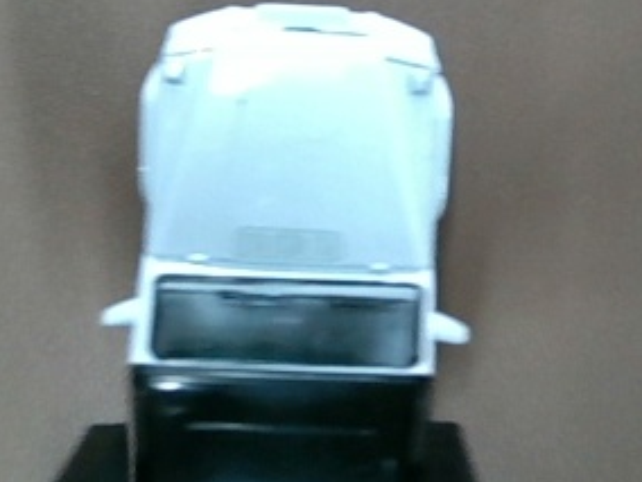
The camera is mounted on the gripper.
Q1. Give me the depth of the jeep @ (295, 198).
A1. About 13.3 centimeters

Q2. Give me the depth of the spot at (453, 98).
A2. About 16.6 centimeters

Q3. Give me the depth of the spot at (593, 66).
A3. About 16.5 centimeters

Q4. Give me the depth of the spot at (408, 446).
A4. About 13.4 centimeters

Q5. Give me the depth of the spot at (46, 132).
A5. About 16.6 centimeters

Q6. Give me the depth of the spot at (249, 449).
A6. About 13.3 centimeters

